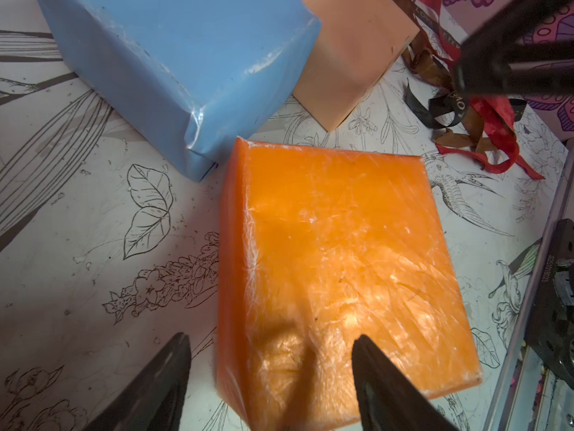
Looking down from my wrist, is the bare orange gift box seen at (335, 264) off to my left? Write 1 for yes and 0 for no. 0
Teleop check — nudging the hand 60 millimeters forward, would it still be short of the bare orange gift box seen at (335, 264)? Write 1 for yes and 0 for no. 0
